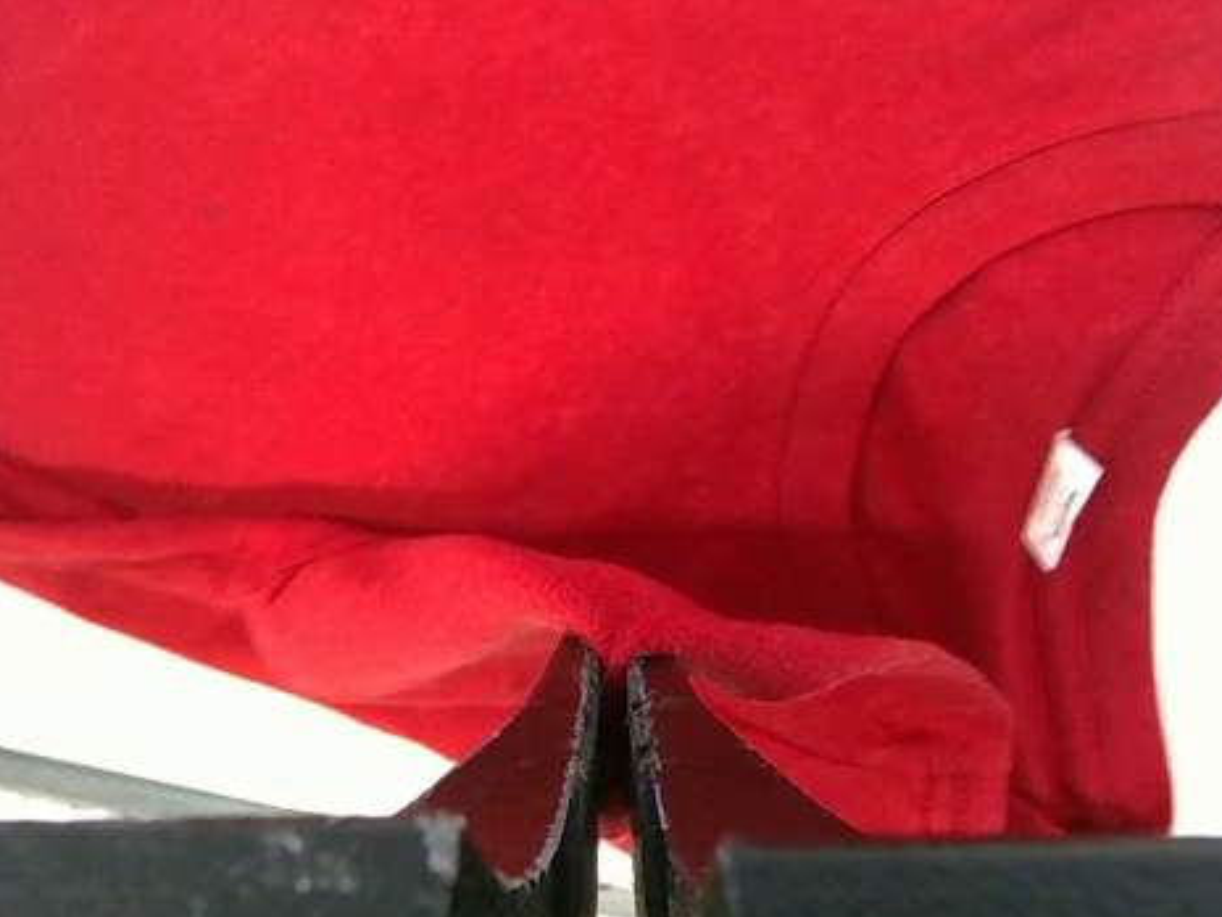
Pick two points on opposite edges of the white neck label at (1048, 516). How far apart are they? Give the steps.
Real size ~ 2.8 cm
Endpoints: (1030, 555), (1082, 448)
Size in pixels = sqrt((1082 - 1030)**2 + (555 - 448)**2) = 119 px
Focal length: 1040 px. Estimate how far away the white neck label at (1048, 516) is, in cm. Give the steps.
Depth = focal length * real size / size in pixels = 1040 * 2.8 / 119 = 24.5 cm
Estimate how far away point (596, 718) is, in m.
0.116
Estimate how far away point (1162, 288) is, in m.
0.227
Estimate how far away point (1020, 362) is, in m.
0.238
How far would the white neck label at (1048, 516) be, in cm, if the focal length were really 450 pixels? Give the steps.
Depth = focal length * real size / size in pixels = 450 * 2.8 / 119 = 10.6 cm
